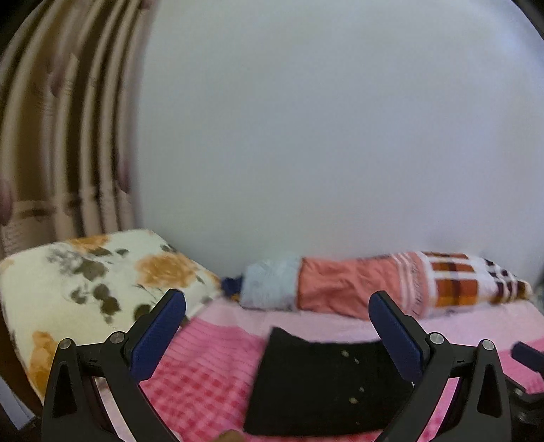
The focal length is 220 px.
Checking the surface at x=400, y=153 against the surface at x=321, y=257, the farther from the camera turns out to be the surface at x=321, y=257.
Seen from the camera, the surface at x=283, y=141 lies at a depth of 0.60 meters.
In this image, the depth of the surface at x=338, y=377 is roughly 0.28 meters.
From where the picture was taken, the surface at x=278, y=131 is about 0.59 meters away.
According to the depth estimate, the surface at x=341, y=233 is 0.61 meters from the camera.
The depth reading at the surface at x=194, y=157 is 0.70 meters.
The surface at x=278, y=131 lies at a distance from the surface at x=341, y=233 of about 0.35 meters.
